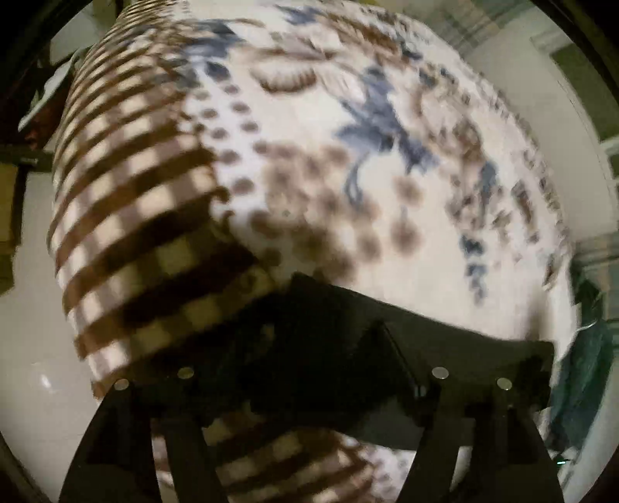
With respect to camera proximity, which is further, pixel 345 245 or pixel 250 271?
pixel 345 245

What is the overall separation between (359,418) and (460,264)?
0.520 ft

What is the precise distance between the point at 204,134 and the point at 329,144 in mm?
82

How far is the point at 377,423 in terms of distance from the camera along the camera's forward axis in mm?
113

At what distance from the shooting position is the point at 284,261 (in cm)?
12.2

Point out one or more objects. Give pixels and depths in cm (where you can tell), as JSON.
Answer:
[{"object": "patterned cloth", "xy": [347, 173], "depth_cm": 15.0}, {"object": "pale floor", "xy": [35, 348]}]

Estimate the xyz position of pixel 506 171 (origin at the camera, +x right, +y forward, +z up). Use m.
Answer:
(0.370, 0.318, 0.176)

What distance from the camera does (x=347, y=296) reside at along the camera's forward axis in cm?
12.9

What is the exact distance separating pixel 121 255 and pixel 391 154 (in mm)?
197

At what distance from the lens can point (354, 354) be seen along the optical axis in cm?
12.0

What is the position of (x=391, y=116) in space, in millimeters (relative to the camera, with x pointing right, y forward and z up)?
(73, 185, 138)

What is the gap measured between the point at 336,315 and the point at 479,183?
264mm

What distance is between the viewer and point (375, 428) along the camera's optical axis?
11.3 centimetres

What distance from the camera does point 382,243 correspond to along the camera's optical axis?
0.495 ft

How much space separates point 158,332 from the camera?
9.2 centimetres

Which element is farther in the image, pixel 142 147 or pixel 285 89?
pixel 285 89

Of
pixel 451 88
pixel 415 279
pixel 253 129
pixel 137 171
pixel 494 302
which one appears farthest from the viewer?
pixel 451 88

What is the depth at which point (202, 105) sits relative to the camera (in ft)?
0.384
